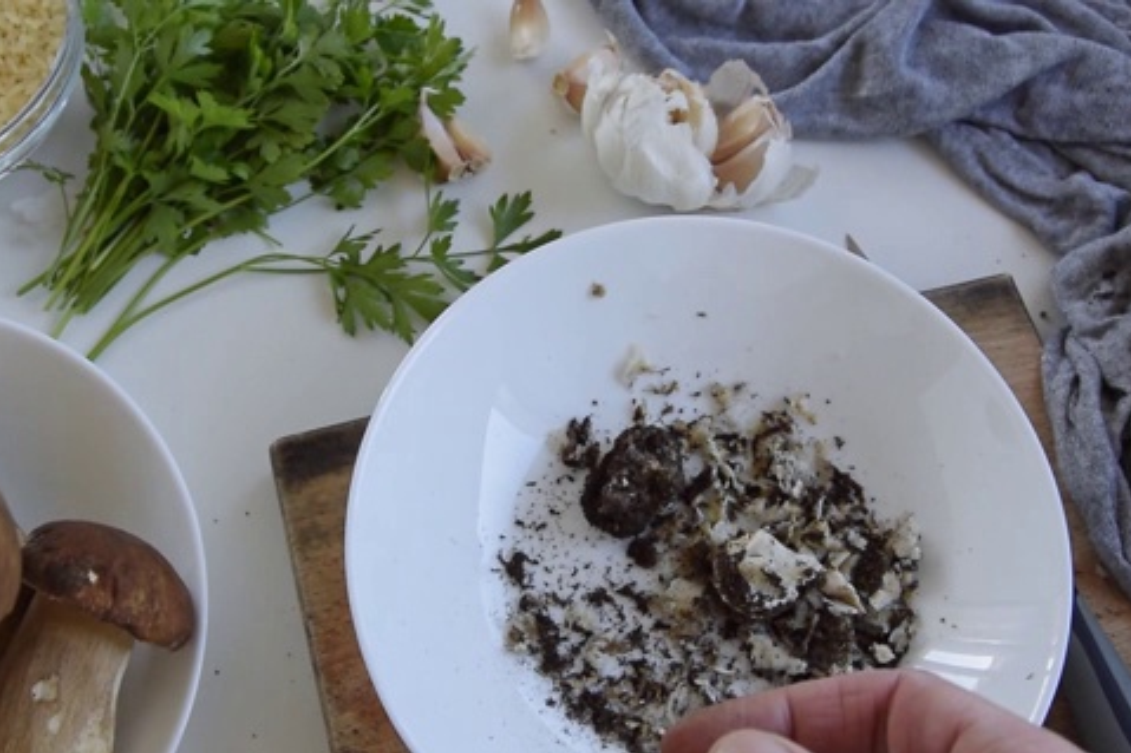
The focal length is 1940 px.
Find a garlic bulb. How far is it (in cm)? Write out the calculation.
Position in the image: (685, 135)
Opposite edges: (556, 90), (813, 180)
Size in pixels = sqrt((813 - 556)^2 + (180 - 90)^2) = 272 px
Real size ≈ 7.8 cm
Distance = focal length * real size / size in pixels = 1940 * 7.8 / 272 = 55.6 cm
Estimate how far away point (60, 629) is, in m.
0.453
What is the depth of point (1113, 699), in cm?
47.8
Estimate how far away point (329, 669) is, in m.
0.496
